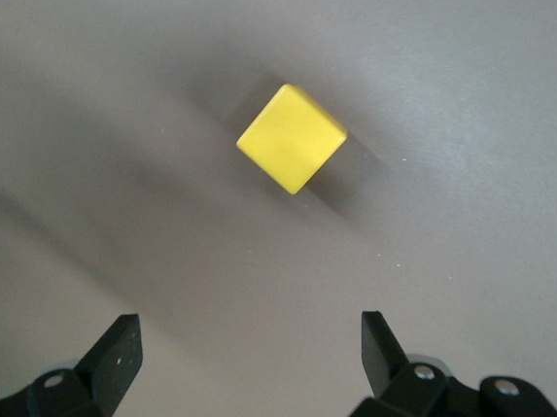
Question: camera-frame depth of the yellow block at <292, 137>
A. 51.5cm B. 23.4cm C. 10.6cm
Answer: B. 23.4cm

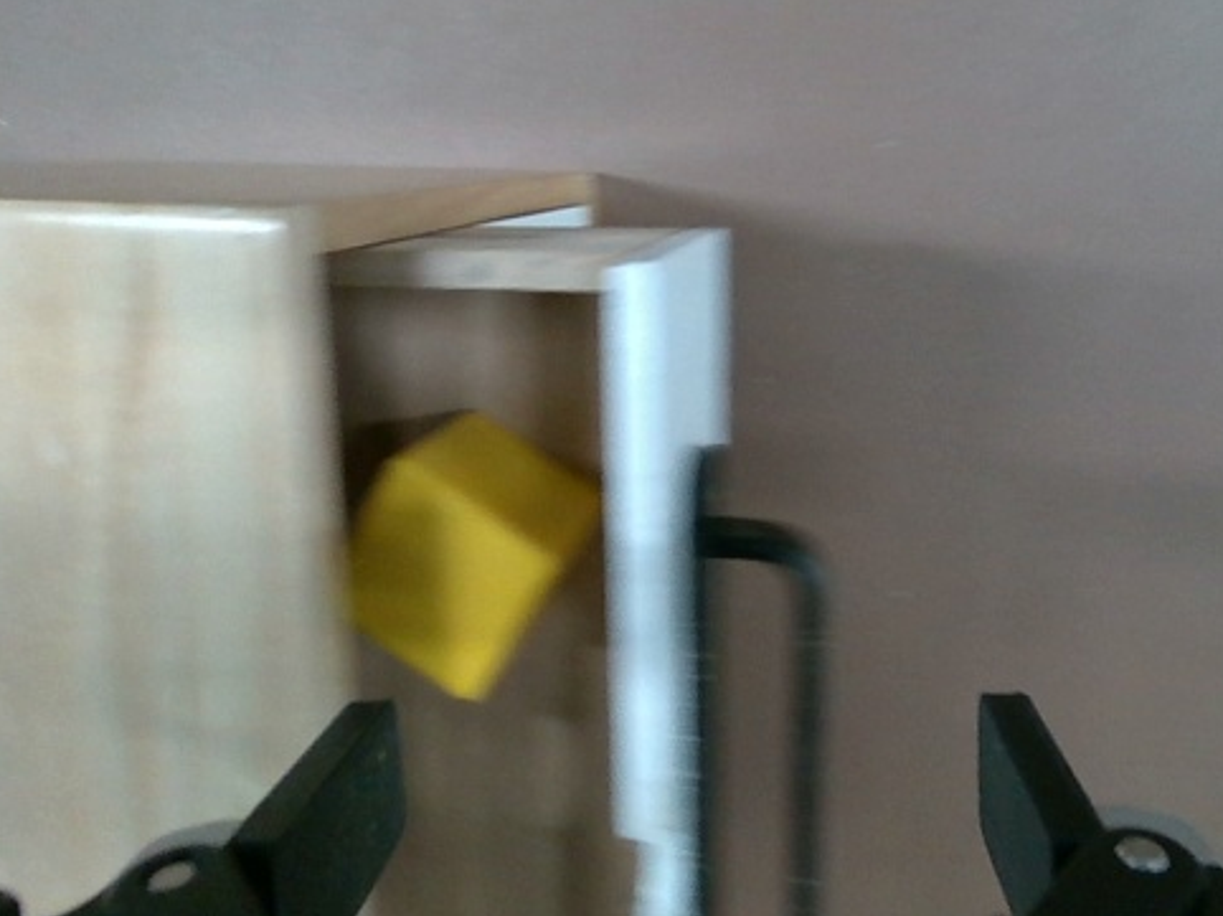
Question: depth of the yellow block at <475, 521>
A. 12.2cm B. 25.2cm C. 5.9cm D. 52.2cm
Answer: B. 25.2cm

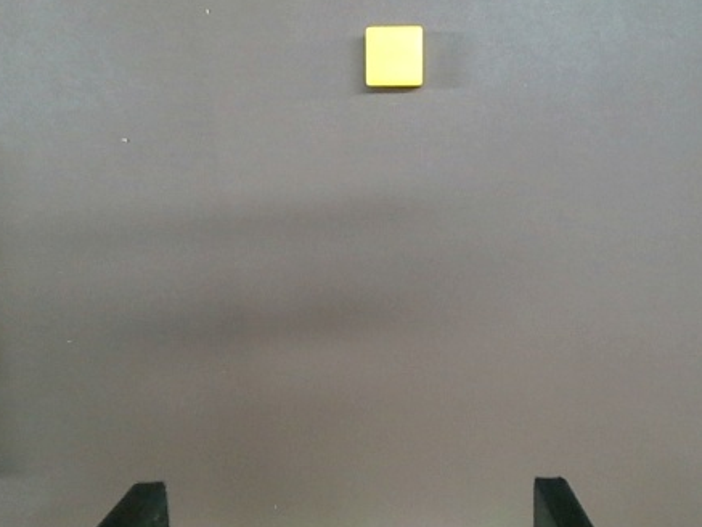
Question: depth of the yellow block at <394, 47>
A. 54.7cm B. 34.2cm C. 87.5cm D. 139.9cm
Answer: A. 54.7cm

